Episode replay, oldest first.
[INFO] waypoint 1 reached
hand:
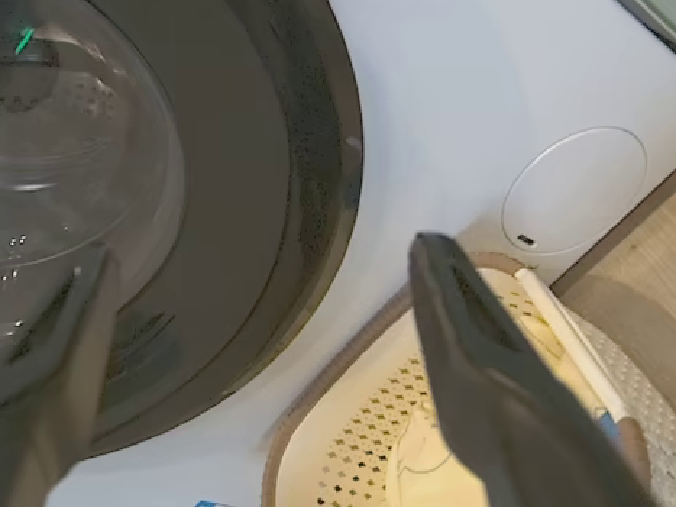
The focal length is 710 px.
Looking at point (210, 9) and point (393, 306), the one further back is point (393, 306).
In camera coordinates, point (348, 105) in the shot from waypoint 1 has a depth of 0.36 m.
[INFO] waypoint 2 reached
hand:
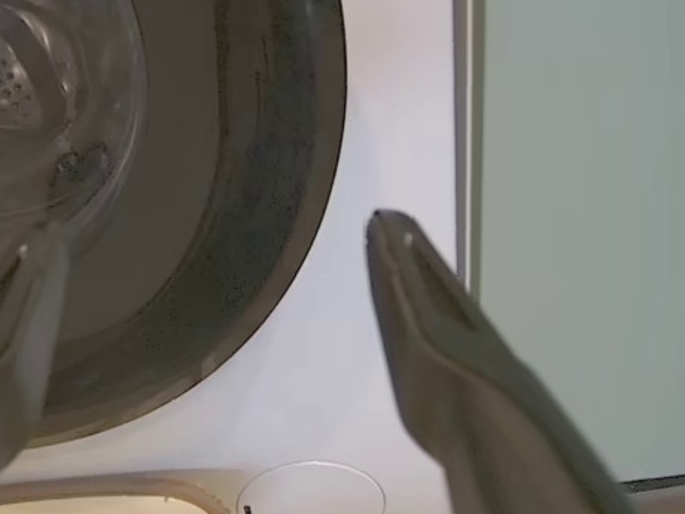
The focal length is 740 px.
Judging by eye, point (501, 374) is 0.08 m from the camera.
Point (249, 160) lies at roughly 0.34 m from the camera.
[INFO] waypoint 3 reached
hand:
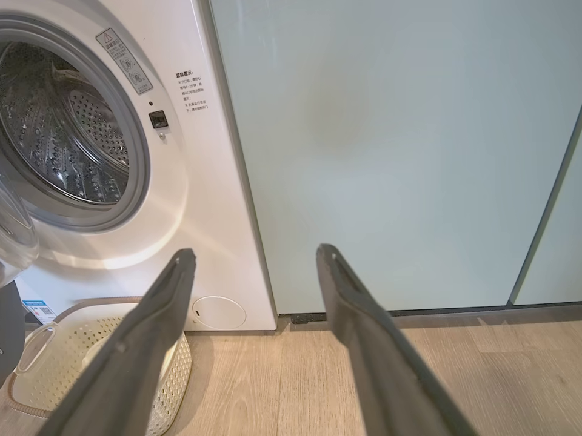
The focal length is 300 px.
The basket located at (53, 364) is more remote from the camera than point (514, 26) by 0.19 m.
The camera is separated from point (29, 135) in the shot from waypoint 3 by 0.50 m.
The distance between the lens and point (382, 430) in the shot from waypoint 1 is 0.61 m.
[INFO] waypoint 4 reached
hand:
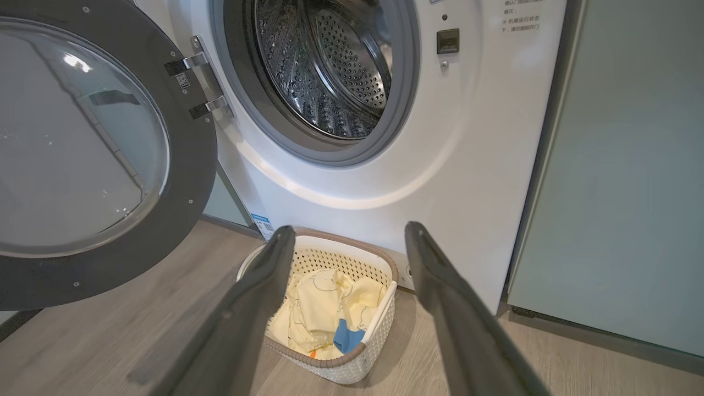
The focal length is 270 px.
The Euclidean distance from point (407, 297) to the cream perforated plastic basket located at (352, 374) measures 0.21 m.
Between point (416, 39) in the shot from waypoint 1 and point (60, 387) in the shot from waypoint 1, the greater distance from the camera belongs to point (416, 39) in the shot from waypoint 1.
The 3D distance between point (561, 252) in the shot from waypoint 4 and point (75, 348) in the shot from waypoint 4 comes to 1.07 m.
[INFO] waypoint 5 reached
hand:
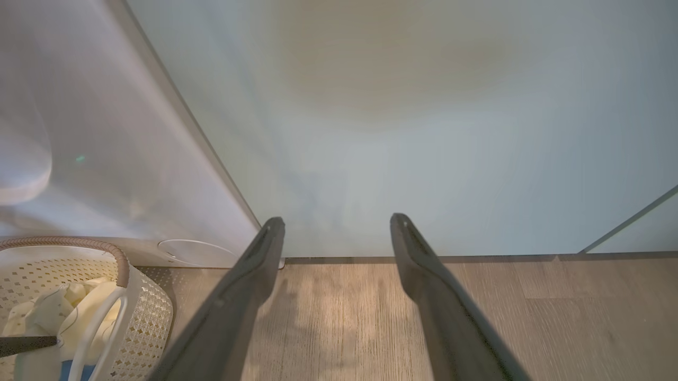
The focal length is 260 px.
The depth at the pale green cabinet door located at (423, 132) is 0.17 m.
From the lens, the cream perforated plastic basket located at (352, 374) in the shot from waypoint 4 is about 0.40 m away.
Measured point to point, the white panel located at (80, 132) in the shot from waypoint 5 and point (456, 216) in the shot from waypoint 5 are 0.32 m apart.
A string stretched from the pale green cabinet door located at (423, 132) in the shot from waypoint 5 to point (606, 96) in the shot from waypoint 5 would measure 0.11 m.
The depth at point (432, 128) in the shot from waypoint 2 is 0.39 m.
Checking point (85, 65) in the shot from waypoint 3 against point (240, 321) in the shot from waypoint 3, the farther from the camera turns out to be point (240, 321) in the shot from waypoint 3.
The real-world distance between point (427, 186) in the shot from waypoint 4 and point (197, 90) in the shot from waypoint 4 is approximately 0.40 m.
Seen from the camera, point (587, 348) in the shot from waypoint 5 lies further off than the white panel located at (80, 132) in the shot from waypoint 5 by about 0.18 m.
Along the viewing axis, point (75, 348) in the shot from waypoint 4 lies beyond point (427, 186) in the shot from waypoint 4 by 0.29 m.
